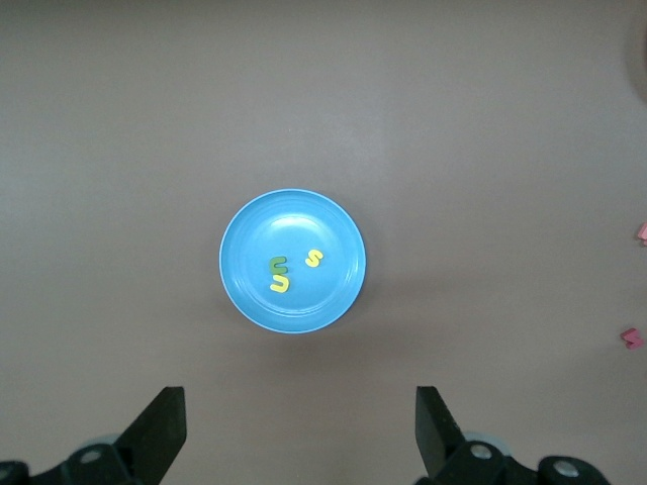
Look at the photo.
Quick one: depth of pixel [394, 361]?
About 0.566 metres

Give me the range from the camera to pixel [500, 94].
About 0.525 metres

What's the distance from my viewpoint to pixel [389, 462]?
About 0.582 metres

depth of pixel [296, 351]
About 0.568 metres

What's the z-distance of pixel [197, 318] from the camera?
About 0.567 metres

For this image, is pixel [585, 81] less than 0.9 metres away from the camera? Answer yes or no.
Yes

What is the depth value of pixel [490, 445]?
About 0.106 metres

